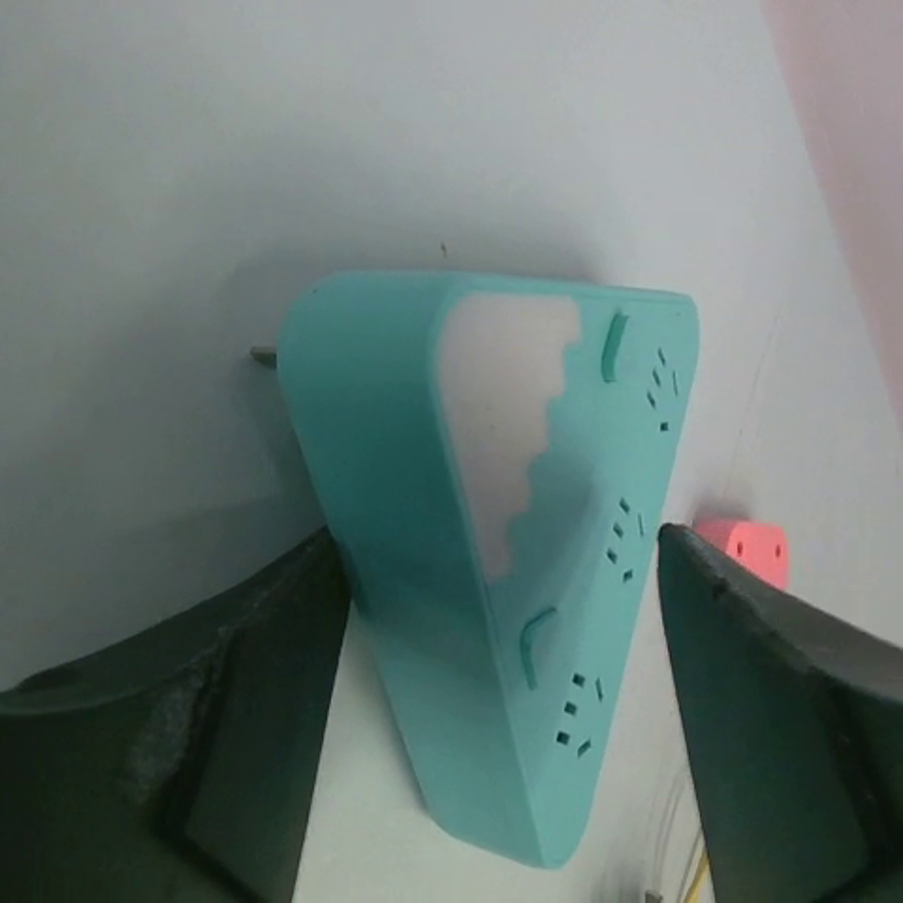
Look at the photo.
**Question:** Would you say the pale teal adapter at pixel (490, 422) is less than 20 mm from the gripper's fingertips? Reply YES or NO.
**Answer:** NO

